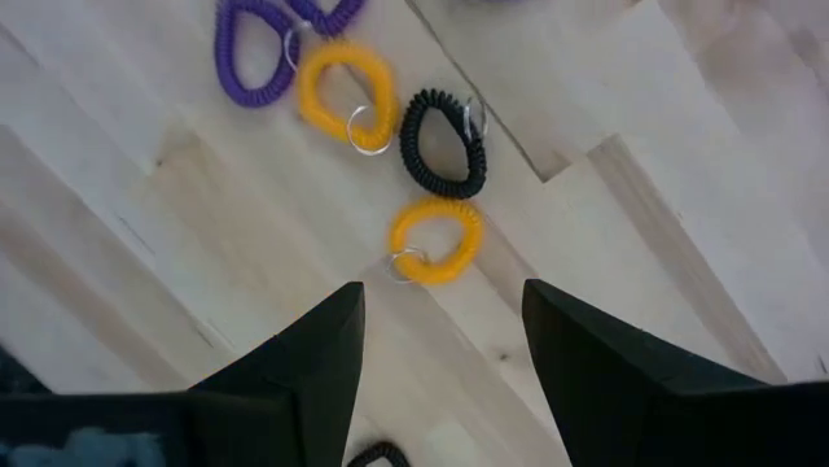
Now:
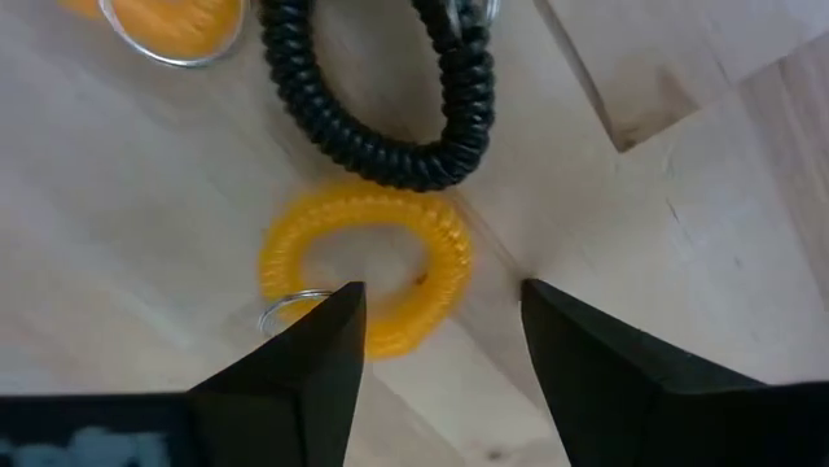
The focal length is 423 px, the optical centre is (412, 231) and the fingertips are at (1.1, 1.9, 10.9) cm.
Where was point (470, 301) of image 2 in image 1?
[482, 255]
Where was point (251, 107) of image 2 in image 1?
[391, 169]
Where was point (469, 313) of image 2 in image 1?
[482, 262]
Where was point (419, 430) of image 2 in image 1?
[458, 337]
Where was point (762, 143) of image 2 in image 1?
[602, 179]
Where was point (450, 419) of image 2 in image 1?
[476, 330]
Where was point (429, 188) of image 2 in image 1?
[463, 198]
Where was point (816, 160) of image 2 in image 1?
[628, 187]
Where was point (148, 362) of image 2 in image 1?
[319, 292]
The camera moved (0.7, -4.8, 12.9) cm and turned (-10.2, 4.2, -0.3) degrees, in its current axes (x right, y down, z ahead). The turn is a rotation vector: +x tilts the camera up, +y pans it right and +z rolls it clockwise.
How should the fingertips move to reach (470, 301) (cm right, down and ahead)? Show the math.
Same point in image 1: (482, 255)
Lens distortion: small
Without the rotation = (482, 255) rotated by (10.2, -4.2, 0.3) degrees = (451, 180)
Parallax in y = 180 − 301 = -121 px
Pixels from centre = 180 − 231 = -51 px
Depth = (focal length × move down − pixels from centre × move ahead) / parallax = (423 × (-4.8) − (-51) × 12.9) / (-121) = (-2030.4 − (-657.9)) / (-121) = -1372.5 / (-121) = 11.3 cm
Right of the camera = (x − centre x) × depth / focal length = (470 − 412) × 11.3 / 423 = 1.5 cm
Down from the camera = (y − centre y) × depth / focal length = (301 − 231) × 11.3 / 423 = 1.9 cm
Offset = (right, down, depth) − fingertips = (1.5, 1.9, 11.3) − (1.1, 1.9, 10.9) = (0.4, 0.0, 0.4) cm
Would closing now pinch that exact spot? yes
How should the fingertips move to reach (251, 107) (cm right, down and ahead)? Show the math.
Same point in image 1: (391, 169)
Lens distortion: small
Without the rotation = (391, 169) rotated by (10.2, -4.2, 0.3) degrees = (359, 88)
Parallax in x = 359 − 251 = 108 px
Pixels from centre = 359 − 412 = -53 px
Depth = (focal length × move right − pixels from centre × move ahead) / parallax = (423 × 0.7 − (-53) × 12.9) / 108 = (296.1 − (-683.7)) / 108 = 979.8 / 108 = 9.1 cm
Right of the camera = (x − centre x) × depth / focal length = (251 − 412) × 9.1 / 423 = -3.5 cm
Down from the camera = (y − centre y) × depth / focal length = (107 − 231) × 9.1 / 423 = -2.7 cm
Offset = (right, down, depth) − fingertips = (-3.5, -2.7, 9.1) − (1.1, 1.9, 10.9) = (-4.6, -4.6, -1.8) cm
Would closing now pinch that exact spot? no
